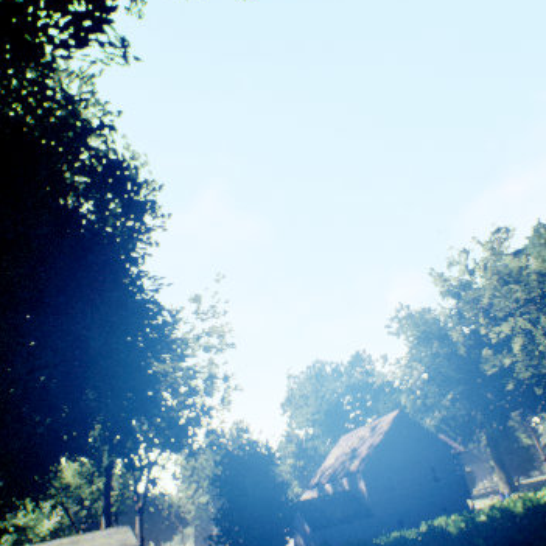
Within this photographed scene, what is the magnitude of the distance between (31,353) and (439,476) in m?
38.7

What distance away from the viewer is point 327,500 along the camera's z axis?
1571 inches

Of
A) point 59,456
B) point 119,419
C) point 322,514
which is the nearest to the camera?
point 119,419

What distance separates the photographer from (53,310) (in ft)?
54.6

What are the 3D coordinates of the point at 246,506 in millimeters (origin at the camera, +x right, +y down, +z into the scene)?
(-1070, 10010, 20628)

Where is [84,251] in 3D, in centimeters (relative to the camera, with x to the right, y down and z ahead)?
(-699, -70, 1978)

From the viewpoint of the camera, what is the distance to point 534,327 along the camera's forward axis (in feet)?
119

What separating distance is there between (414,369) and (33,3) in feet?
234

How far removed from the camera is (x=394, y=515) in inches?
1541

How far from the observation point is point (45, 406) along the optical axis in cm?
2619

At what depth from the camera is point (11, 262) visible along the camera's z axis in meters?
19.9

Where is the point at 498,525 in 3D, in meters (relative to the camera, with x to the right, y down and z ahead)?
(6.12, 6.85, 12.40)

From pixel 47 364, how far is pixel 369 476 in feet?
93.3

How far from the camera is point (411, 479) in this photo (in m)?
41.3

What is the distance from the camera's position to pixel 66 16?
14421mm

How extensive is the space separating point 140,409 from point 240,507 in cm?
943

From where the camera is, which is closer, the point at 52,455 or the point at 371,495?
the point at 52,455

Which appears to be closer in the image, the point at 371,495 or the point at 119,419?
the point at 119,419

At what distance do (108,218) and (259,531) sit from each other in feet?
47.3

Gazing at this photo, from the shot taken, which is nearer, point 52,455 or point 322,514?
point 52,455

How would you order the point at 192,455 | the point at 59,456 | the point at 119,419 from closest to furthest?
1. the point at 119,419
2. the point at 59,456
3. the point at 192,455

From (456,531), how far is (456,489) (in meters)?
16.9

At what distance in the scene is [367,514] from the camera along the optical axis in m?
38.2
